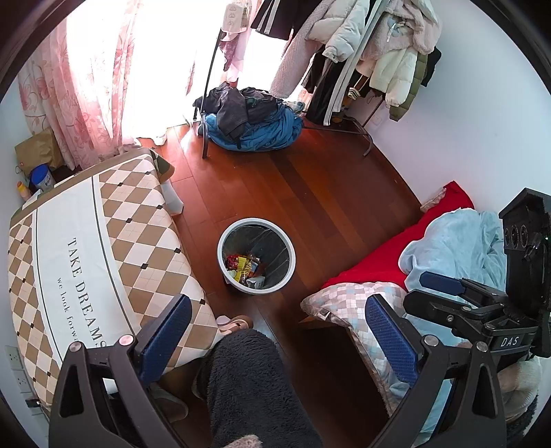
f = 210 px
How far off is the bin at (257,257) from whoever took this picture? I'd say 0.833 metres.
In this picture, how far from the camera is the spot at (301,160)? Estimated at 1.304 metres.
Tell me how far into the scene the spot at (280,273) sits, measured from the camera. The spot at (280,273) sits about 0.709 metres away.
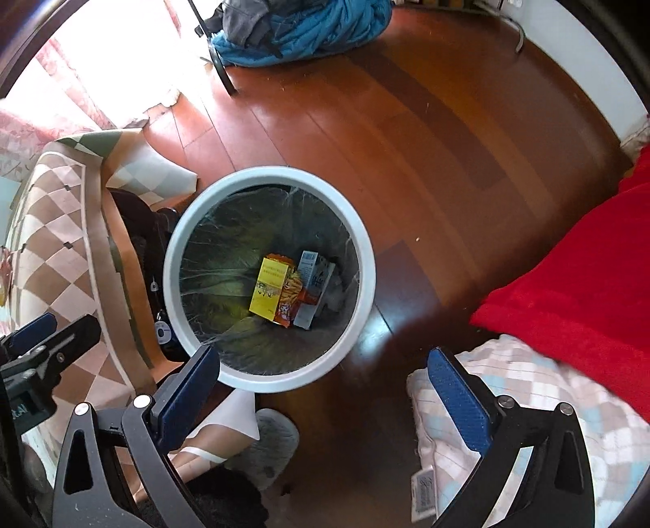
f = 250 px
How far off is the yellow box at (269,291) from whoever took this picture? I'd say 0.420 metres.
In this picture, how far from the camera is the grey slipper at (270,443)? Estimated at 0.431 metres.
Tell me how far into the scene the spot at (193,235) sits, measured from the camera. The spot at (193,235) sits about 0.282 metres away.
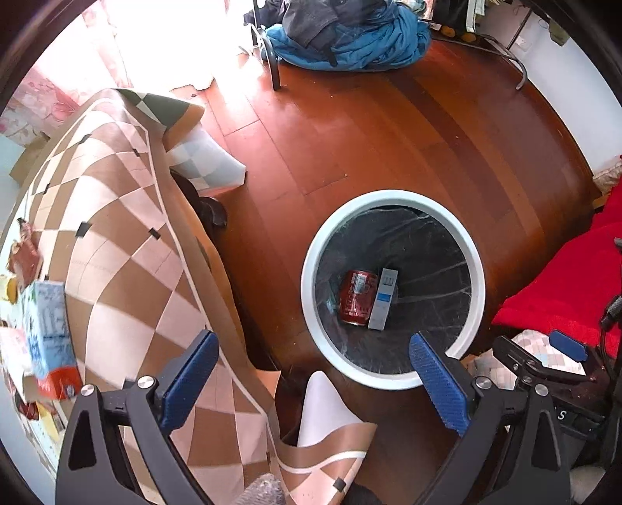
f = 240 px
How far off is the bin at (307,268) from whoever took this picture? I'd say 0.265 metres.
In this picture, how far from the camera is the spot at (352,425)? Estimated at 0.242 metres.
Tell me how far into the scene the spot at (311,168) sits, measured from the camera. The spot at (311,168) sits about 0.576 metres away.
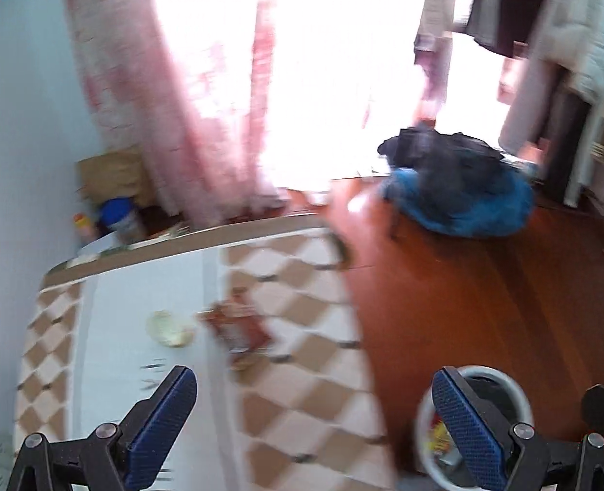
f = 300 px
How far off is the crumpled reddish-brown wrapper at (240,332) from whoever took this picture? I'd say 0.335 metres.
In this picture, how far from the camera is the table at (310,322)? Estimated at 0.357 metres.
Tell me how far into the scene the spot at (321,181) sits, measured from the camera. The spot at (321,181) sits about 1.124 metres away.
